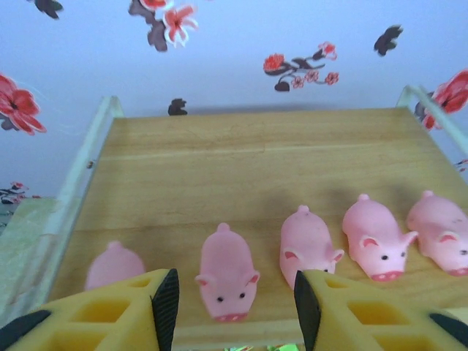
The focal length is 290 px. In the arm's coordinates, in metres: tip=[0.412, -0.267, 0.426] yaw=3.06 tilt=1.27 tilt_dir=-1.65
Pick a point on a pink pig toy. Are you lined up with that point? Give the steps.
Pink pig toy: at (228, 278)
Spot straight below the gripper: (234, 332)
Error right in the picture ≈ -0.004 m
Error up in the picture ≈ 0.018 m
Picture right, in the arm's axes = (cos(yaw), sin(yaw)) = (cos(3.06), sin(3.06)) = (-0.997, 0.082)
Picture up, in the arm's axes = (-sin(yaw), cos(yaw)) = (-0.082, -0.997)
Move = error right × picture right + error up × picture up = -0.004 × (-0.997, 0.082) + 0.018 × (-0.082, -0.997) = (0.003, -0.018) m
Target = tip + move = (0.412, -0.267) + (0.003, -0.018) = (0.415, -0.285) m
Distance to move = √(0.003² + (-0.018)²) = 0.018 m
Lined up (within 0.02 m)? 0.018 < 0.02, so yes
